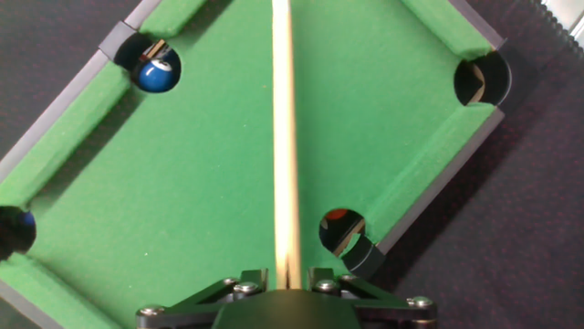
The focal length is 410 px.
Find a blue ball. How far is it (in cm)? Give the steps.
Position in the image: (157, 74)
Endpoints: (139, 75), (173, 75)
Apparent size = 173 - 139 = 34 px
True size ≈ 2.3 cm
Distance from the camera = focal length · true size / apparent size = 410 · 2.3 / 34 = 27.7 cm
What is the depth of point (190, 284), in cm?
29.1
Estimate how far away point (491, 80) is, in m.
0.31
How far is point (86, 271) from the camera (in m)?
0.28
